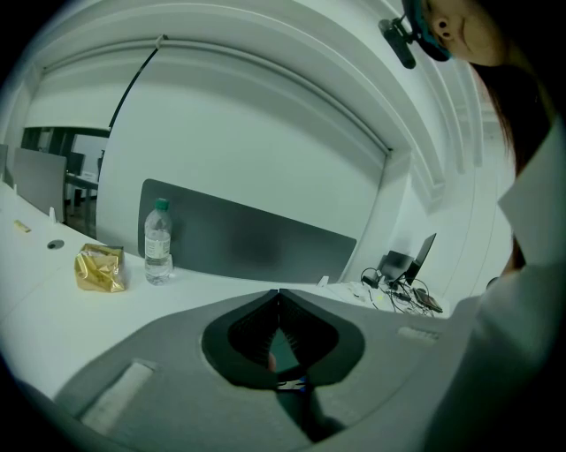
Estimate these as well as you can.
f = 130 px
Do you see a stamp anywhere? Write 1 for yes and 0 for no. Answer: 0
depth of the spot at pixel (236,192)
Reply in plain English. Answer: I'd say 59.9 cm.
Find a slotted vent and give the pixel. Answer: I can't see the slotted vent here.
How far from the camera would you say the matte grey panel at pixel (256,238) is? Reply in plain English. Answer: It's roughly 40.7 cm from the lens.
